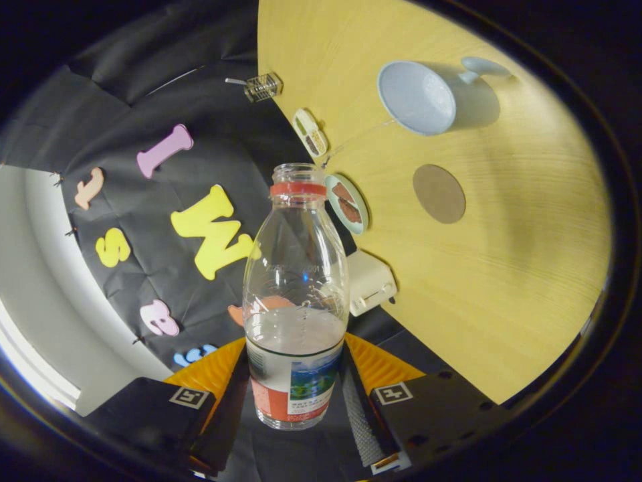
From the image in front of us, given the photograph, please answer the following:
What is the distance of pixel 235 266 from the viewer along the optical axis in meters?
0.834

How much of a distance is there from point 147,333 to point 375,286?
1.281 metres

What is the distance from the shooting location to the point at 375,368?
90 millimetres

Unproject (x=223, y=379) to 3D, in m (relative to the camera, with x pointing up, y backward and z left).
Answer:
(-0.076, -0.076, 0.043)

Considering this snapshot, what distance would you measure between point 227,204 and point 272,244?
2.555 feet

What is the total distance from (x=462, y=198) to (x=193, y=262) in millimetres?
948

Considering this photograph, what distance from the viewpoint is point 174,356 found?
36.09 inches

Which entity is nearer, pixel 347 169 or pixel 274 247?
pixel 274 247

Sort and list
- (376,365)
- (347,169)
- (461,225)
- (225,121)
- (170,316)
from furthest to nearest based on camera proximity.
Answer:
(170,316)
(225,121)
(347,169)
(461,225)
(376,365)

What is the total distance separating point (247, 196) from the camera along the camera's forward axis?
781 mm

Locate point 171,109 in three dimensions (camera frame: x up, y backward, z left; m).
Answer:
(0.712, -0.643, 0.643)

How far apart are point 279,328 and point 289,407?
67mm

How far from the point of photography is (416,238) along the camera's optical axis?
1.396 feet

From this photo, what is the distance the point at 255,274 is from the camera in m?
0.098

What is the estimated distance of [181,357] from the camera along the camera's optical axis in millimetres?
920

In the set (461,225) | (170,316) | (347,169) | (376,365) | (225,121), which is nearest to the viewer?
(376,365)

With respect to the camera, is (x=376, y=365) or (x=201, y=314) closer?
(x=376, y=365)

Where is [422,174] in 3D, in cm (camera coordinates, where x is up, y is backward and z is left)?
(12.0, -30.7, -16.3)

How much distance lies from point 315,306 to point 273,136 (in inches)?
32.95

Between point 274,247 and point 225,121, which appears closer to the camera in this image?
point 274,247

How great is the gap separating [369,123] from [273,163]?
0.510 meters

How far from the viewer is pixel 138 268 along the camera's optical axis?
796 mm

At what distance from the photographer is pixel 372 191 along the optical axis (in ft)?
1.598
